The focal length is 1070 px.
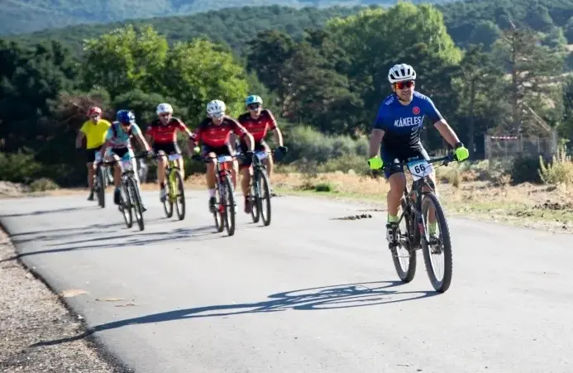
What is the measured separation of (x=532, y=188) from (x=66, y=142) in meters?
44.0

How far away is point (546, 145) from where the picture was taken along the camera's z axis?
2151 inches

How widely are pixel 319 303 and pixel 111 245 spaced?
21.0 ft

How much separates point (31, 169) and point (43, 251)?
5465cm

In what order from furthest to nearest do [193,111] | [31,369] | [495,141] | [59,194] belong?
[193,111] > [495,141] > [59,194] > [31,369]

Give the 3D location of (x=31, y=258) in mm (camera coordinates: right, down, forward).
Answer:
(-3167, 892, 13281)

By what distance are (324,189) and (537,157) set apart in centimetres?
1537

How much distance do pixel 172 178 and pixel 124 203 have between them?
102cm

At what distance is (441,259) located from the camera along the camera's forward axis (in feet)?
28.5

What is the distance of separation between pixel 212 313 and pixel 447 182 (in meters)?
37.2

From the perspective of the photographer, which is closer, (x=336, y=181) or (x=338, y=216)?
(x=338, y=216)

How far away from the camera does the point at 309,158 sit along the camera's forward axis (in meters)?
69.9

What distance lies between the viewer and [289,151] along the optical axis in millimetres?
73000

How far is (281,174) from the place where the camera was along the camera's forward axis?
135 ft

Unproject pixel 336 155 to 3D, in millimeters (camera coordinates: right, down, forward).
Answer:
(3242, -2020, 68875)

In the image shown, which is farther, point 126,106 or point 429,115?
point 126,106

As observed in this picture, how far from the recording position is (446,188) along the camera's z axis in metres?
34.2

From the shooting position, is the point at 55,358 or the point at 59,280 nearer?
the point at 55,358

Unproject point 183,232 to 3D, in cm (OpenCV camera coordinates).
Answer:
(-148, 67, 1539)

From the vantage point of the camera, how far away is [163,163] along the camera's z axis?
17516mm

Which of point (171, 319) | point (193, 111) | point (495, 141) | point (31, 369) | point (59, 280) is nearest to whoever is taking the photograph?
point (31, 369)

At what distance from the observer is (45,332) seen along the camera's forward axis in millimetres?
8133

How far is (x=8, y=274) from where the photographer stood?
12.0 m
